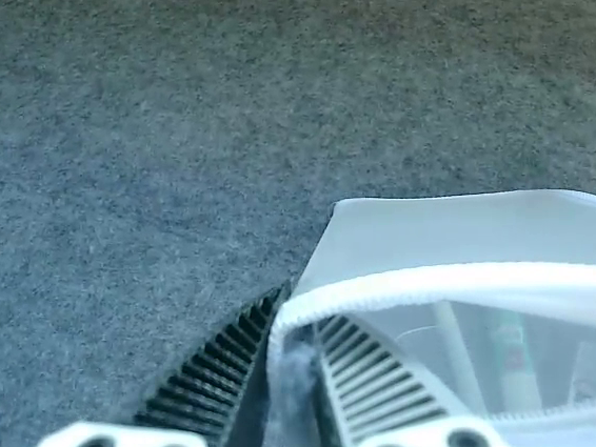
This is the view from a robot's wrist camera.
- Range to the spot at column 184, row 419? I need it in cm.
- 8.4 cm
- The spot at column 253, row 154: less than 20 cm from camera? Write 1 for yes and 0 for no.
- 0
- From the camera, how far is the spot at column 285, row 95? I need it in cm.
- 33.5 cm
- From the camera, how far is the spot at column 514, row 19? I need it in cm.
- 36.3 cm
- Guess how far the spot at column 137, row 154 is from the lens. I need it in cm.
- 31.6 cm
